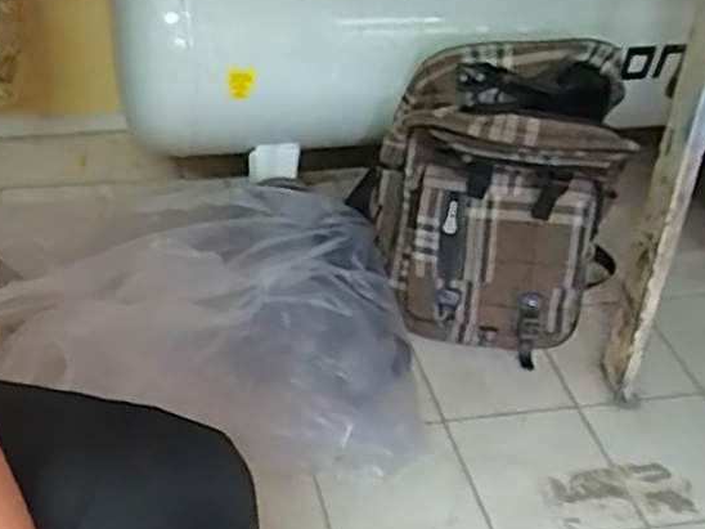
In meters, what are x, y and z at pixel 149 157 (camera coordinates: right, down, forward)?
(-0.349, -0.181, 1.392)

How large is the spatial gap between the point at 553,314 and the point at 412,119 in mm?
338

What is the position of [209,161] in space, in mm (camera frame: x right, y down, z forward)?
(-244, -170, 1377)

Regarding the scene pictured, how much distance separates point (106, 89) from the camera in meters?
1.322

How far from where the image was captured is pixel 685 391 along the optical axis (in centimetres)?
118.3

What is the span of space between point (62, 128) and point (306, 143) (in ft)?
1.575

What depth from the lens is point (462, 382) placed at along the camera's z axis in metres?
1.135

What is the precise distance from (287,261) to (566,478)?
1.462 feet

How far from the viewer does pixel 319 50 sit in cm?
112.9

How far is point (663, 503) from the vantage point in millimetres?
1035

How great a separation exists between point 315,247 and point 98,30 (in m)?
0.520

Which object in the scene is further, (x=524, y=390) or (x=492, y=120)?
(x=524, y=390)

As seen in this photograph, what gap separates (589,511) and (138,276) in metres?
0.613

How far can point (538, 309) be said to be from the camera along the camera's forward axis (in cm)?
116.5

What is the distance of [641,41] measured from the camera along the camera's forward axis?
3.962 feet

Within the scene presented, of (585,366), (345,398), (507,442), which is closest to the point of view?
(345,398)

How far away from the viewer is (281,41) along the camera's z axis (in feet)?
3.595

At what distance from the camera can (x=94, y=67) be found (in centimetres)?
131.0

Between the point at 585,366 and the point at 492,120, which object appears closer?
the point at 492,120

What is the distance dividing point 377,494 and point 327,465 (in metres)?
0.072

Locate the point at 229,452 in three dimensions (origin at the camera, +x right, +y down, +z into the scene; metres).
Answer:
(-0.068, 0.103, 0.435)

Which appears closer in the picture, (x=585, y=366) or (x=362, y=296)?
(x=362, y=296)

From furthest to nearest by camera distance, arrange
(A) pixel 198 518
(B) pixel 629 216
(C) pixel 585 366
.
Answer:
(B) pixel 629 216 > (C) pixel 585 366 > (A) pixel 198 518
